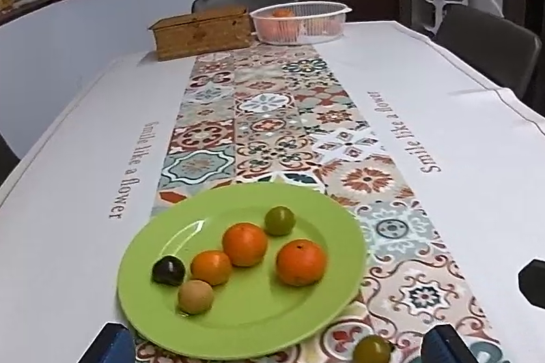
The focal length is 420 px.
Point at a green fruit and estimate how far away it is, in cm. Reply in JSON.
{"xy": [281, 219], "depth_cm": 38.7}
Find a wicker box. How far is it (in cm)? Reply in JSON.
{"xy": [220, 28], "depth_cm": 98.6}
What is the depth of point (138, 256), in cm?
37.5
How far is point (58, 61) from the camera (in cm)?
165.0
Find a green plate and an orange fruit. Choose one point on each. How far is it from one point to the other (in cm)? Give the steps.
Green plate: at (257, 314), depth ~ 32.2 cm
Orange fruit: at (300, 263), depth ~ 32.7 cm
Offset in the image plane ~ 5.2 cm
Depth offset = 32.7 - 32.2 = 0.5 cm
Total distance = sqrt(offset in the image plane**2 + depth offset**2) = sqrt(5.2**2 + 0.5**2) = 5.2 cm
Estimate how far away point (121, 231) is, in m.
0.442
